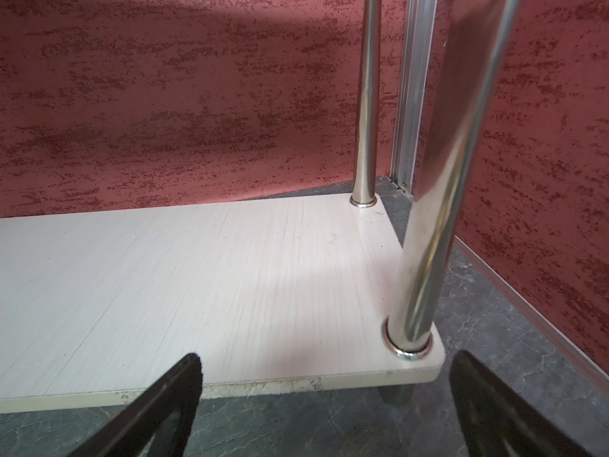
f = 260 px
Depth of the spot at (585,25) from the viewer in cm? 19.4
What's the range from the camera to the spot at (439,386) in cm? 19.4
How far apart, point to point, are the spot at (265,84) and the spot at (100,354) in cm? 36.7
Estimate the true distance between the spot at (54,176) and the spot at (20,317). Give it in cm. 30.0
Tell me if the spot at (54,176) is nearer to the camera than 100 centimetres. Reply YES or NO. YES.
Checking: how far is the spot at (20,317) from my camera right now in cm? 20.7
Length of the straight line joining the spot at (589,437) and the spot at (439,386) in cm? 9.1
